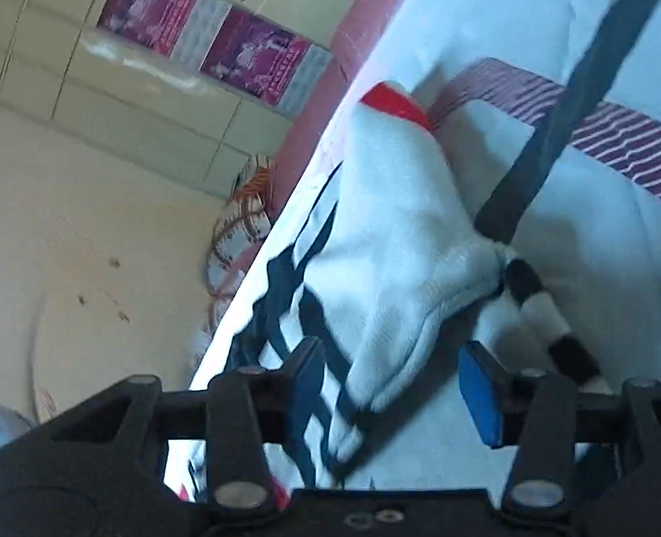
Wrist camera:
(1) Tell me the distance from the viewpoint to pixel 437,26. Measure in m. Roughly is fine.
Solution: 0.29
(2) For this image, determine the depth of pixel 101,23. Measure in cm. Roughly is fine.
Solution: 215
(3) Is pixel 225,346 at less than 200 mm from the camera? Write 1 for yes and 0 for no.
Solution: 0
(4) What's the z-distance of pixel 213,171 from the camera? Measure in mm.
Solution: 2668
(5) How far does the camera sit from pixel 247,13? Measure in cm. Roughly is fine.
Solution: 223
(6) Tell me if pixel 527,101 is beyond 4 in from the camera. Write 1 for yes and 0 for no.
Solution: 1
